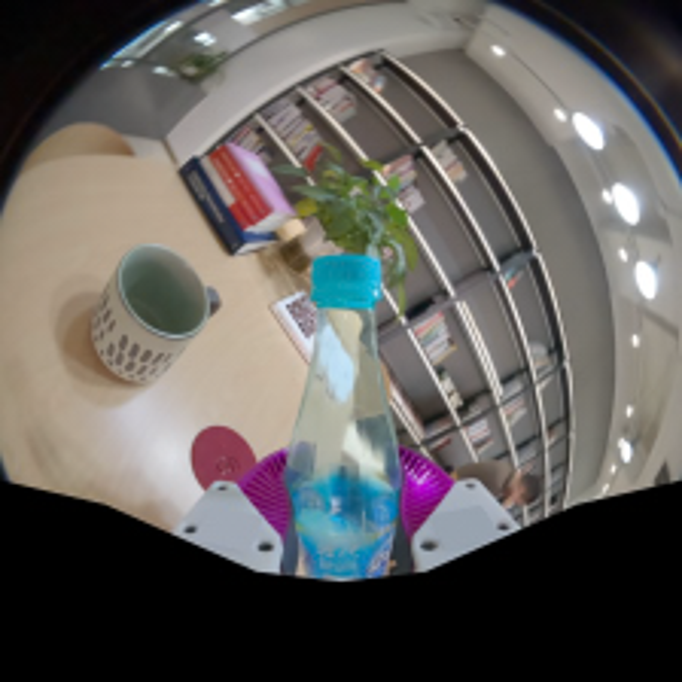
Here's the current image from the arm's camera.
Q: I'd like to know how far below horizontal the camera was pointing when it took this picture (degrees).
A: Roughly 19°.
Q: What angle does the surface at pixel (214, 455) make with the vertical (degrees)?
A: Roughly 88°.
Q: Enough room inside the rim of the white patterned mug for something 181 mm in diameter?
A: No.
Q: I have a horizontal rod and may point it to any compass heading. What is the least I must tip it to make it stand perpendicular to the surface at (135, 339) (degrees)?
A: Roughly 4°.
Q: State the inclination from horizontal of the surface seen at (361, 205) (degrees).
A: Roughly 33°.
